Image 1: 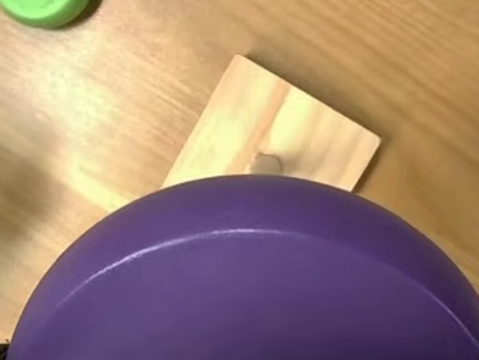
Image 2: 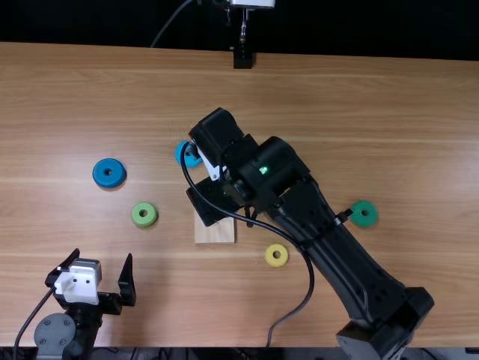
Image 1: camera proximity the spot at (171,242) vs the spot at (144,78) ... the spot at (171,242)
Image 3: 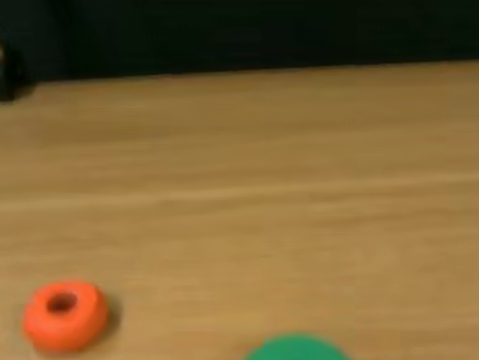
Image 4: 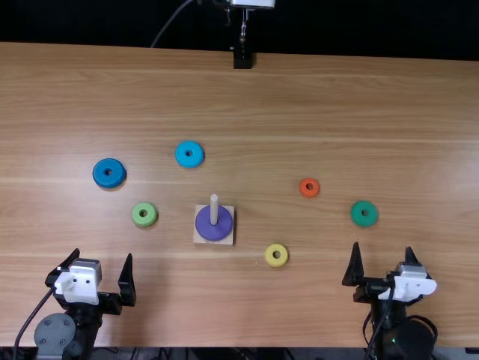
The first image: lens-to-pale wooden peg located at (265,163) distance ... 274mm
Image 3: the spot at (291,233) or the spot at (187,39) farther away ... the spot at (187,39)
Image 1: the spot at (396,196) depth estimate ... 296mm
